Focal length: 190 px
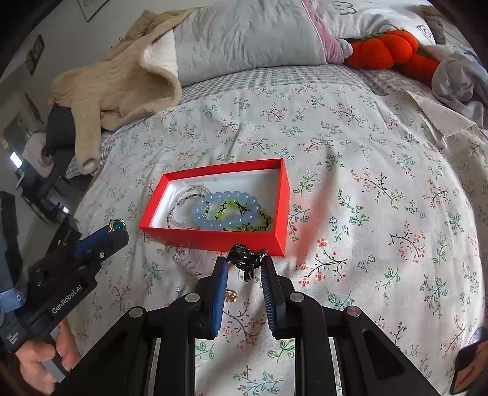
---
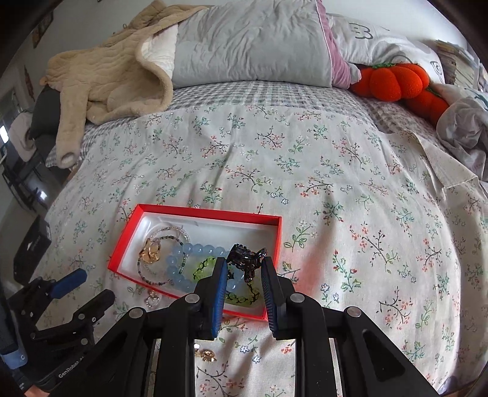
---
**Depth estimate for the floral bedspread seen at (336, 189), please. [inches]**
approx. 10.0in

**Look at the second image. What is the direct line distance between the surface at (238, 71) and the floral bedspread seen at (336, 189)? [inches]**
approx. 21.3in

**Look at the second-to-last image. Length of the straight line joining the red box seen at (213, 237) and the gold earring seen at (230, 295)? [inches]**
approx. 2.6in

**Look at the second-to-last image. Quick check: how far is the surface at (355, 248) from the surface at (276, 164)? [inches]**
approx. 5.2in

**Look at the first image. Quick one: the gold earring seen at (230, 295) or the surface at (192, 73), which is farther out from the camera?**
the surface at (192, 73)

